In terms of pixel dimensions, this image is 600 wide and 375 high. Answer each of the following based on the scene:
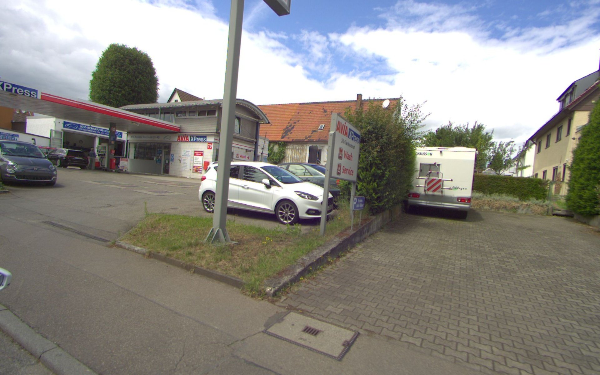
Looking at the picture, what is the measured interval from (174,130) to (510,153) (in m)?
26.0

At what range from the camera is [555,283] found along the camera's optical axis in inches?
209

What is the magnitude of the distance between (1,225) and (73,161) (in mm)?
20948

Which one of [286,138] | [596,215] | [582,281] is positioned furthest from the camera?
[286,138]

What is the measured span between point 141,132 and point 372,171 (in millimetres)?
27659

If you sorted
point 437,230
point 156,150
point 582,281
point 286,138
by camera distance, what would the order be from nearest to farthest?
1. point 582,281
2. point 437,230
3. point 156,150
4. point 286,138

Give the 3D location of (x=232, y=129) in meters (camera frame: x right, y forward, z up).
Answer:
(-1.14, 5.12, 1.05)

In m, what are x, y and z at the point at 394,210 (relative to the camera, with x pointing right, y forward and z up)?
(3.24, 10.73, -0.50)

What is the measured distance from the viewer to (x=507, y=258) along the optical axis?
22.0 ft

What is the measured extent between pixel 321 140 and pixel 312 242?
3321cm

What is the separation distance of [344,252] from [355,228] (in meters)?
1.28

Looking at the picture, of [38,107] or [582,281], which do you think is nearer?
[582,281]

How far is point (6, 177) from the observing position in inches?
406

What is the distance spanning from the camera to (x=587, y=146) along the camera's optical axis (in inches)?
506

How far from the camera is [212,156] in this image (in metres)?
25.2

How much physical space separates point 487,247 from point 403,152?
3.60 metres

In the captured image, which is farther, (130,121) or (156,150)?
(156,150)

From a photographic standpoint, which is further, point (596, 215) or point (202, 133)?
point (202, 133)

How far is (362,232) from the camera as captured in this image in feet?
23.6

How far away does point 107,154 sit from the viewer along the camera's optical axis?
84.4 feet

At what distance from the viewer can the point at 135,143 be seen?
98.7 ft

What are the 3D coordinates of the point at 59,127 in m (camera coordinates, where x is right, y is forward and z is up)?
(-27.11, 34.54, 7.39)

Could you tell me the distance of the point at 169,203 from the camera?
10271 millimetres
